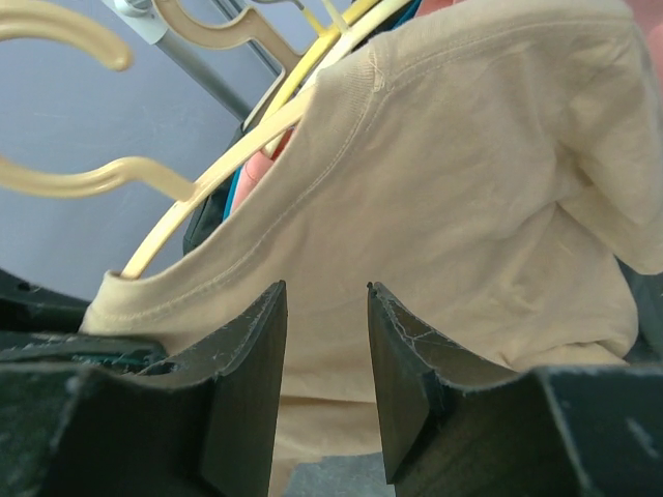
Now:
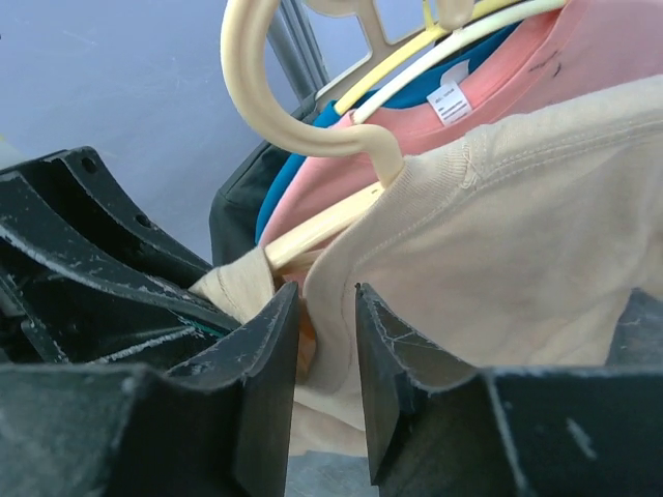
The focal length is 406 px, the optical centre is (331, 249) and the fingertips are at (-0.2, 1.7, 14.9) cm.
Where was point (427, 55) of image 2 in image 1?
[329, 54]
